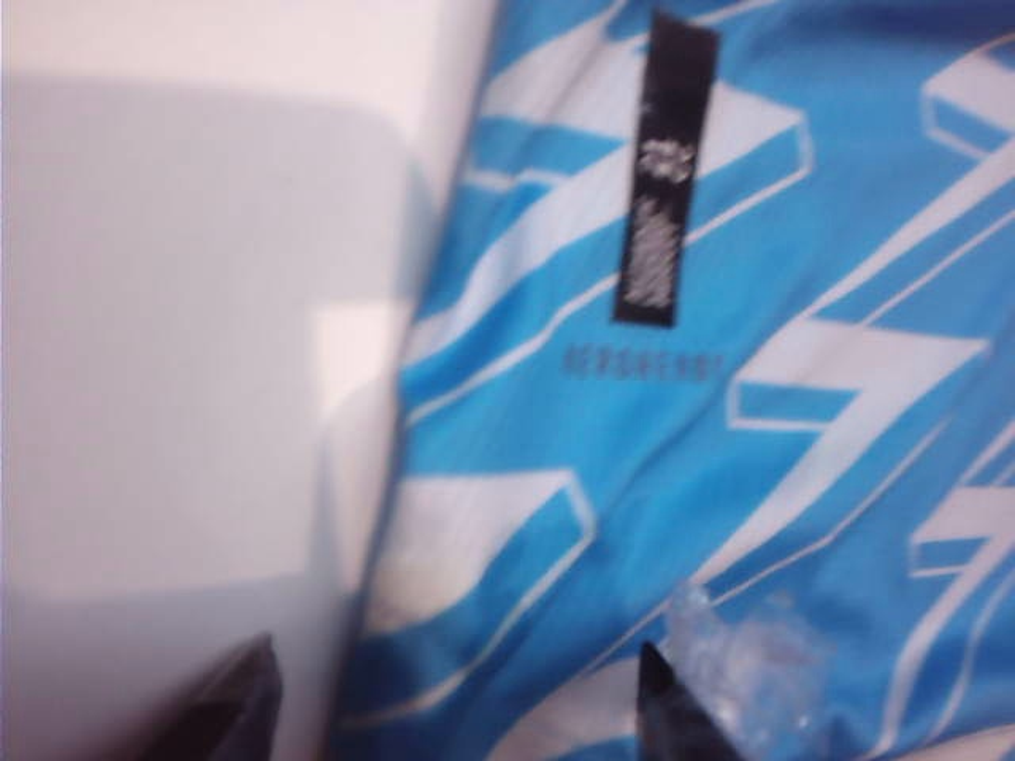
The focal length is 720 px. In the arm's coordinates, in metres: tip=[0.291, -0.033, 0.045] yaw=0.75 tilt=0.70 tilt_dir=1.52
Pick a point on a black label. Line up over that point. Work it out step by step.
Black label: pixel (682, 51)
Going straight down, the gripper lands at: (408, 632)
Offset right in the image ≈ 0.050 m
Offset up in the image ≈ 0.096 m
Image right, in the arm's axes = (cos(yaw), sin(yaw)) = (cos(0.75), sin(0.75)) = (0.732, 0.682)
Image up, in the arm's axes = (-sin(yaw), cos(yaw)) = (-0.682, 0.732)
Move = offset right × image right + offset up × image up = 0.050 × (0.732, 0.682) + 0.096 × (-0.682, 0.732) = (-0.029, 0.104) m
Goal = tip + move = (0.291, -0.033) + (-0.029, 0.104) = (0.262, 0.071) m
Length of the move = √((-0.029)² + 0.104²) = 0.108 m
Lined up before the move (within 0.02 m)? 0.108 ≥ 0.02, so no
